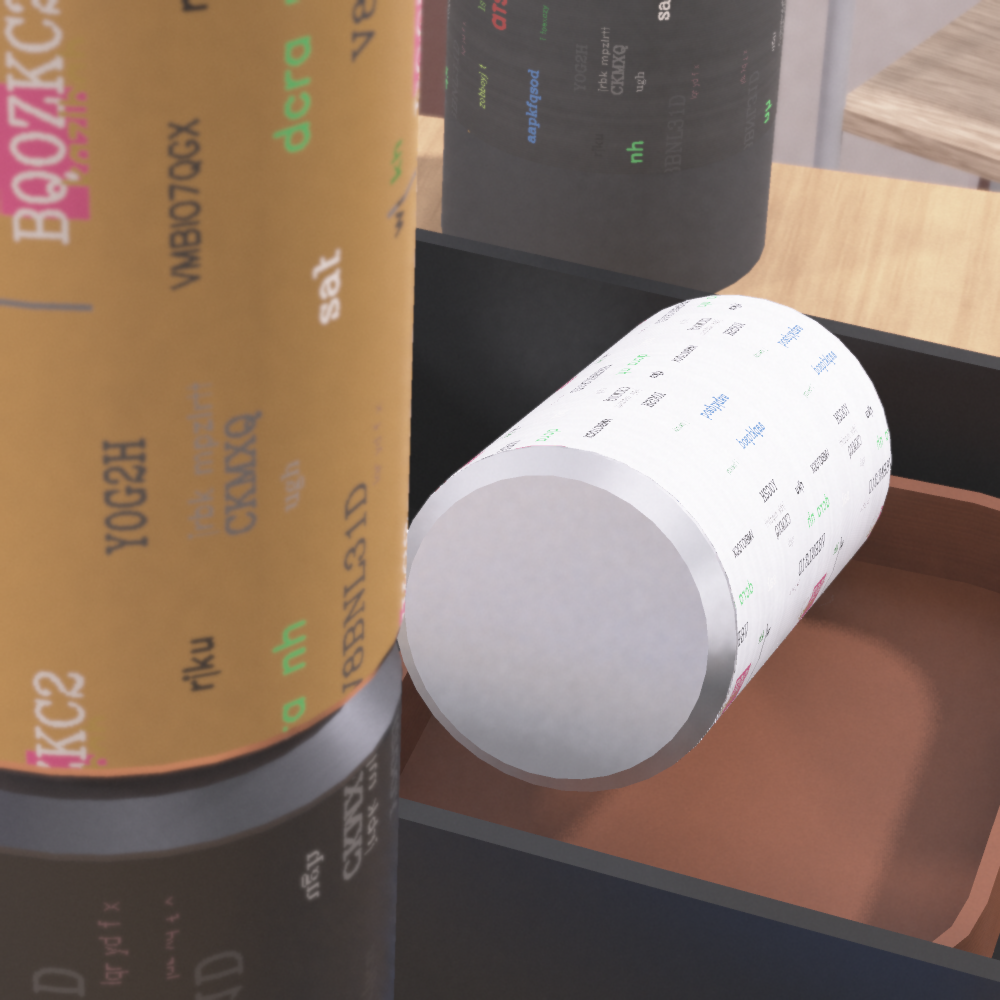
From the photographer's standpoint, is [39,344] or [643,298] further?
[643,298]

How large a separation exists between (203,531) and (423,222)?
0.61m

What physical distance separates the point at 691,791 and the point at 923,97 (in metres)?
1.32

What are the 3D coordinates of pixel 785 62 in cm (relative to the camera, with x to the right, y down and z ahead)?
(21.5, -33.0, 267.8)

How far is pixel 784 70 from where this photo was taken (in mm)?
2682

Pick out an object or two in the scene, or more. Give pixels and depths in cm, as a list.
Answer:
- can (642, 542): 63.0 cm

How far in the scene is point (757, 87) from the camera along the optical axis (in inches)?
35.93

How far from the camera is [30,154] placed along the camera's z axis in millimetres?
330

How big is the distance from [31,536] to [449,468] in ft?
1.57

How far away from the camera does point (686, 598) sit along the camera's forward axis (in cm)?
63.0

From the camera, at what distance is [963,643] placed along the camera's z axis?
74.3cm

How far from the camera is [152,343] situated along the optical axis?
0.34m

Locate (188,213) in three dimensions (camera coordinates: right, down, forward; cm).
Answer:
(-2.9, -2.7, 33.6)

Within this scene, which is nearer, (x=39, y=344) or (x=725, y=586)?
(x=39, y=344)

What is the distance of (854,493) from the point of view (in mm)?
708

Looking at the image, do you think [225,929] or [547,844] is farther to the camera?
[547,844]

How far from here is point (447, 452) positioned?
827 millimetres

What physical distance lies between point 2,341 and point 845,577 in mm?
437
